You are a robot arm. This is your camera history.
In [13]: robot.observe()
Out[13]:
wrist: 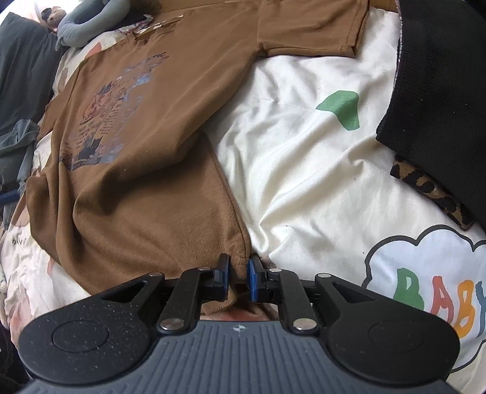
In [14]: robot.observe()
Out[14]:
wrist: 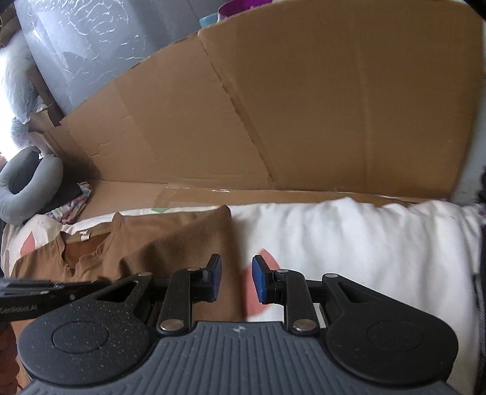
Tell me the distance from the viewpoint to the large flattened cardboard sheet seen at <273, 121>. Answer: 8.2 in.
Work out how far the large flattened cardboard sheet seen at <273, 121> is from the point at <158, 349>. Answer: 8.2 in.
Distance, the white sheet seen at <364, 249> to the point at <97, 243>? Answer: 14.7 in.
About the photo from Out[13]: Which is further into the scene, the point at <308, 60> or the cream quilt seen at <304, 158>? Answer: The point at <308, 60>.
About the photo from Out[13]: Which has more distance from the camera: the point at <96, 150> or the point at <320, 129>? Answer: The point at <96, 150>.
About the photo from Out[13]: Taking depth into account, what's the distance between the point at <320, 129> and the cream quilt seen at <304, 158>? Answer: 1.3 in.
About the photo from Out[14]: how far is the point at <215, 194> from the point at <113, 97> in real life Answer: 9.3 in.
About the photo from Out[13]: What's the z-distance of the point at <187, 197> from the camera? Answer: 8.1 in.
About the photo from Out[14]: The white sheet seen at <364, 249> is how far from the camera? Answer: 6.8 in.
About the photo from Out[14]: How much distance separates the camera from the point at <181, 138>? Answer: 11.8 in.
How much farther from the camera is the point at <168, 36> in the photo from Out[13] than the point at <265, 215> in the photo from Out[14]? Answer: 4.5 in.
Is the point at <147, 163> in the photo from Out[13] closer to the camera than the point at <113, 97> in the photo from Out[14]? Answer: Yes.
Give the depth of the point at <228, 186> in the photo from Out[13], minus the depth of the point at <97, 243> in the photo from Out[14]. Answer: -4.6 in.
